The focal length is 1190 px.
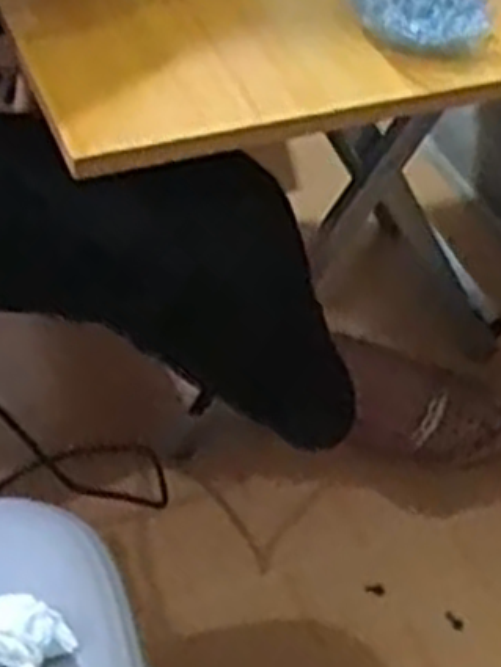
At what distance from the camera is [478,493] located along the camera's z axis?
105.2 centimetres

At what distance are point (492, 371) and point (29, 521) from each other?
0.668 metres

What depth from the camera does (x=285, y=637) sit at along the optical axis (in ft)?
3.141

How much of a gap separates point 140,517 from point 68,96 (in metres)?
0.444

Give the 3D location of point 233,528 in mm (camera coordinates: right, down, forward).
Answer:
(-15, 170, 1033)

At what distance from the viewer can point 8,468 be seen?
1.082 meters

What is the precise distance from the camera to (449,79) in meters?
0.686

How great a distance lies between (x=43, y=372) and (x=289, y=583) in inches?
11.16

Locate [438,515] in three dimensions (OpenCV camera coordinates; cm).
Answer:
(16.7, 16.2, 104.2)

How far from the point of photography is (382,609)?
1010 mm

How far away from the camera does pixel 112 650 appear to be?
2.165ft

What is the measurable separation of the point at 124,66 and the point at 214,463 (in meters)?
0.422

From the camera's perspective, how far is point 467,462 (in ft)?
3.532

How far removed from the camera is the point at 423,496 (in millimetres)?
1053

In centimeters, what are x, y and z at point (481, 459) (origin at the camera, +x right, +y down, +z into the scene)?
(21.3, 11.6, 108.0)

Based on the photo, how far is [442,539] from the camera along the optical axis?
1034 mm
